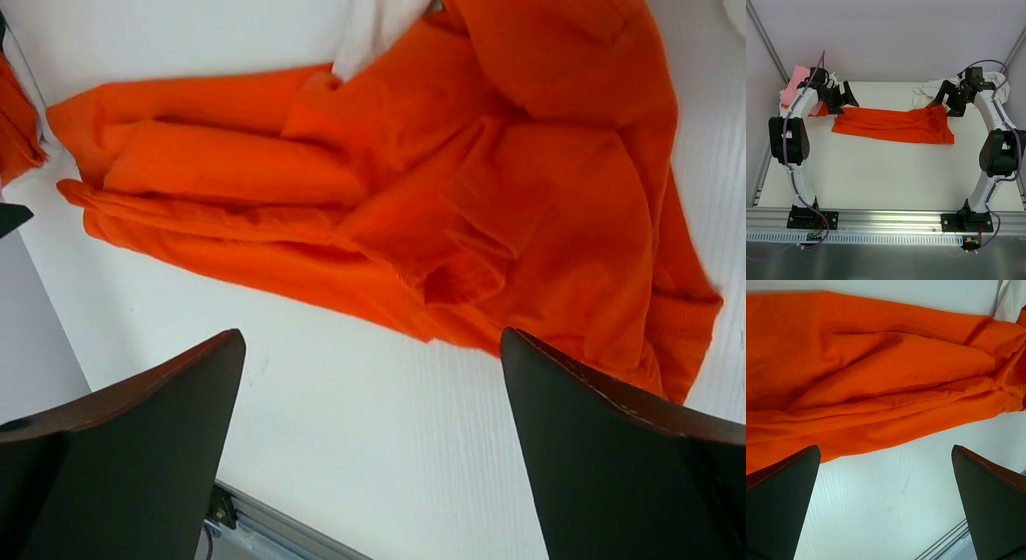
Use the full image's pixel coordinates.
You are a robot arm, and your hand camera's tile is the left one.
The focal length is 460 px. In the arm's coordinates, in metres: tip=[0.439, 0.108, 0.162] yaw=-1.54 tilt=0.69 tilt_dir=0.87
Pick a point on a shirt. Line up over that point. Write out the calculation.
Shirt: at (466, 175)
Where the gripper would land: (476, 249)
Error right in the picture ≈ -0.006 m
Error up in the picture ≈ 0.037 m
Picture right, in the arm's axes = (cos(yaw), sin(yaw)) = (cos(-1.54), sin(-1.54)) = (0.031, -1.000)
Picture up, in the arm's axes = (-sin(yaw), cos(yaw)) = (1.000, 0.031)
Move = error right · picture right + error up · picture up = -0.006 · (0.031, -1.000) + 0.037 · (1.000, 0.031) = (0.037, 0.007) m
Goal = tip + move = (0.439, 0.108) + (0.037, 0.007) = (0.476, 0.115) m
Length of the move = √(0.037² + 0.007²) = 0.038 m
Lined up before the move (within 0.02 m)? 0.038 ≥ 0.02, so no
